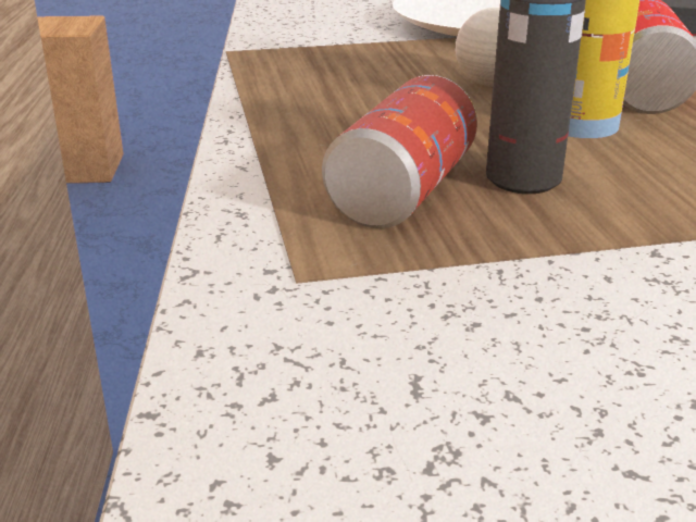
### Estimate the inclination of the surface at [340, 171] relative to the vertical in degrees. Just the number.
0

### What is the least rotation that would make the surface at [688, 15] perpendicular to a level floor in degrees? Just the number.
0

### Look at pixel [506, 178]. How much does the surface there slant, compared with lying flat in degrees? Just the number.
90

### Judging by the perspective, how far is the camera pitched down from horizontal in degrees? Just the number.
30

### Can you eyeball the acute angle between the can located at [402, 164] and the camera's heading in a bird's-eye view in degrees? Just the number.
25

